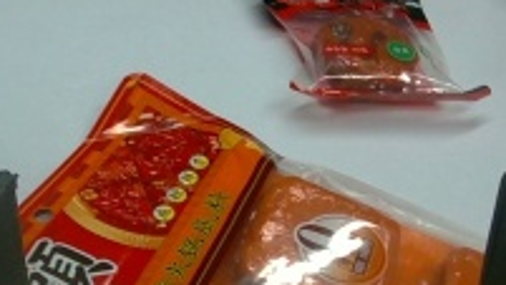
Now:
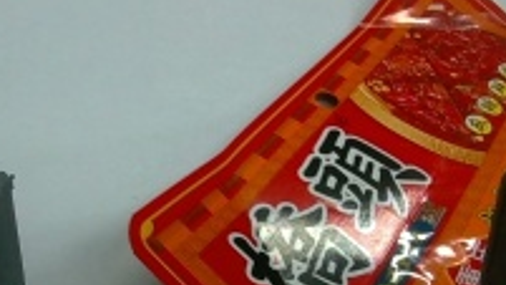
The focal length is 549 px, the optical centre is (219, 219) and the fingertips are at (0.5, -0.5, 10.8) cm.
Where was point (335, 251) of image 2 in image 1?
out of view
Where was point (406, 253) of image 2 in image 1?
out of view
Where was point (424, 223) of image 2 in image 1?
out of view
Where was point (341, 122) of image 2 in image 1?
[52, 232]
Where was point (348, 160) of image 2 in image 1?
[51, 264]
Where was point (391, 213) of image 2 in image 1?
out of view
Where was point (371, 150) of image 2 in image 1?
[71, 252]
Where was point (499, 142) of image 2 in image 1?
[177, 225]
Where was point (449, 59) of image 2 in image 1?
[152, 159]
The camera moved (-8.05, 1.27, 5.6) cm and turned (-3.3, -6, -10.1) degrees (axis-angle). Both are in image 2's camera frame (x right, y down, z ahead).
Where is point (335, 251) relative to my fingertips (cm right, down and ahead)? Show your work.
Match in image 1: out of view, so can't triangulate
Depth by eye: about 14.0 cm
Right of the camera = (x - centre x) * depth / focal length = (335 - 219) * 14.0 / 549 = 3.0 cm
Down from the camera = (y - centre y) * depth / focal length = (251 - 219) * 14.0 / 549 = 0.8 cm
Offset = (right, down, depth) - fingertips = (3.0, 0.8, 14.0) - (0.5, -0.5, 10.8) = (2.5, 1.3, 3.2) cm
Is that point where the fingertips would close? no
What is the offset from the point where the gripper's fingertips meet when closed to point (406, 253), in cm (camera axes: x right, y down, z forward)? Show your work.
Match in image 1: out of view, so can't triangulate
Depth by eye: about 14.2 cm
Right of the camera = (x - centre x) * depth / focal length = (406 - 219) * 14.2 / 549 = 4.8 cm
Down from the camera = (y - centre y) * depth / focal length = (253 - 219) * 14.2 / 549 = 0.9 cm
Offset = (right, down, depth) - fingertips = (4.8, 0.9, 14.2) - (0.5, -0.5, 10.8) = (4.3, 1.4, 3.4) cm
Is that point where the fingertips would close? no
